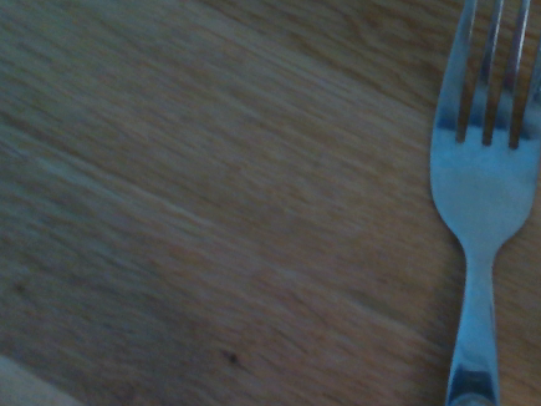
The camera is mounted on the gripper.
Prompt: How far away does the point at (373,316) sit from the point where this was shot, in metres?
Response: 0.186

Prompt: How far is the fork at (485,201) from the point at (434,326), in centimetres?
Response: 3.4

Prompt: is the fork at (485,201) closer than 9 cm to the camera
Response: No

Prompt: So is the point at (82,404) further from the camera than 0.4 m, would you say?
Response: No

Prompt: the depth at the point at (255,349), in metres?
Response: 0.186

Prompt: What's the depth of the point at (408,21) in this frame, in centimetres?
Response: 20.2

